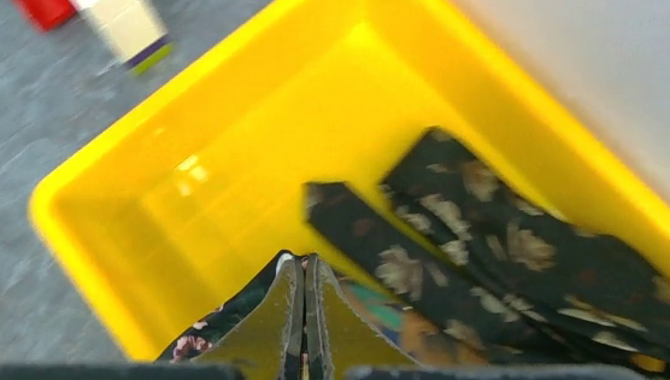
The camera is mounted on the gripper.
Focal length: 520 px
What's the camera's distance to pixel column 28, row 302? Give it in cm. ~31.0 centimetres
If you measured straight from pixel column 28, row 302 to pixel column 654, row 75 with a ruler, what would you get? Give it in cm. ~35.4 centimetres
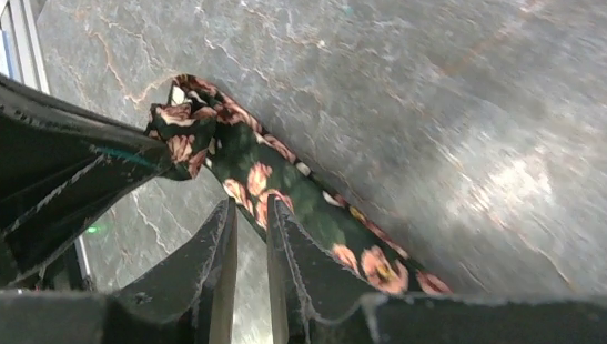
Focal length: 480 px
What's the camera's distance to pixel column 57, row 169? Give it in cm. ~16.6 centimetres
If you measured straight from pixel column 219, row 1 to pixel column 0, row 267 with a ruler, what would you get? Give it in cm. ~17.7 centimetres
